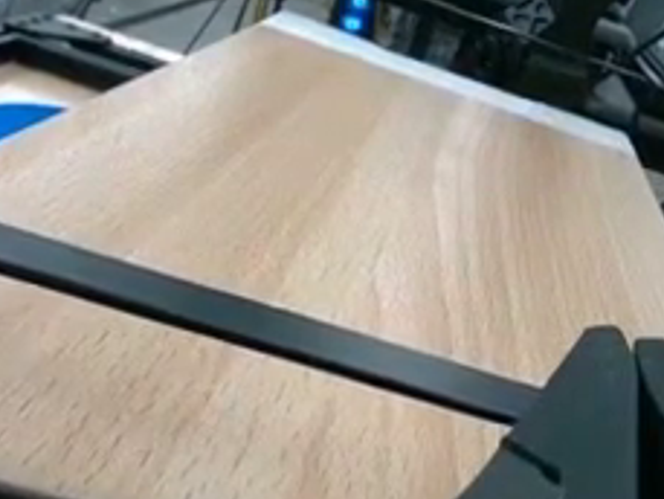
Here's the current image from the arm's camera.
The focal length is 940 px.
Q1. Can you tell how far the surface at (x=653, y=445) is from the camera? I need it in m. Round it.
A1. 0.08

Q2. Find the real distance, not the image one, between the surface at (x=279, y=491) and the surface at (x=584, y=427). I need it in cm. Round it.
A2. 9

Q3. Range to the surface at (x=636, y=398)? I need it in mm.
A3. 84

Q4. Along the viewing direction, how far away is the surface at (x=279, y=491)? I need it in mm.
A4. 156

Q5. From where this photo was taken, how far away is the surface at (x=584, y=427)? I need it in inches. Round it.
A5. 3

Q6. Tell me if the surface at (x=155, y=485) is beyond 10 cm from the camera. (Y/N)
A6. Y.

